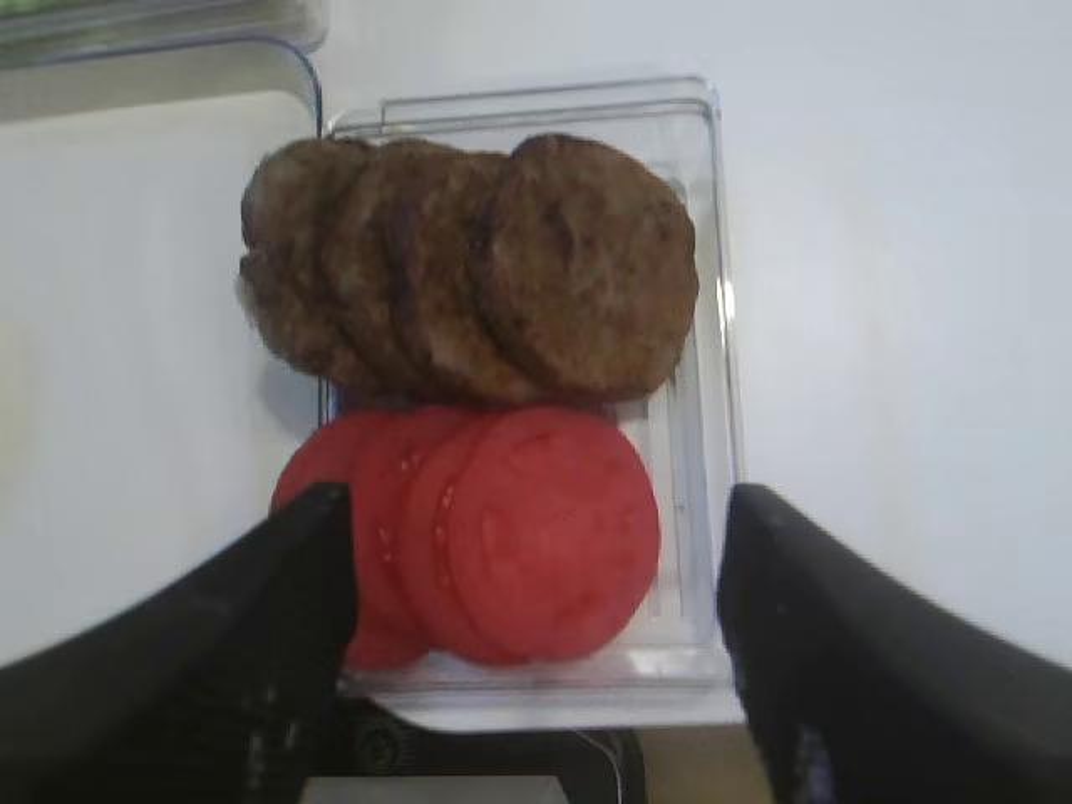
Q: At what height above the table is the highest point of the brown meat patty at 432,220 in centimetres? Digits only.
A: 7.0
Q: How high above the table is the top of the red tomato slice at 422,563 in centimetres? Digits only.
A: 5.3
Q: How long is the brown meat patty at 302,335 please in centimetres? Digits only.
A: 4.6
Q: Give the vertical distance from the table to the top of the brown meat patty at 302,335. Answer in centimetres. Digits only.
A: 7.9
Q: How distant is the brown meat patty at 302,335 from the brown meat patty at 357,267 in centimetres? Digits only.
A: 2.6
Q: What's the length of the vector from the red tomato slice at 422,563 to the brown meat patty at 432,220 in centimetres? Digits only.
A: 10.4
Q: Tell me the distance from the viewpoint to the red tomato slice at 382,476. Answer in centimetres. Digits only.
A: 25.3
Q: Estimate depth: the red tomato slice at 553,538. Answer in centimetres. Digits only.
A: 26.3
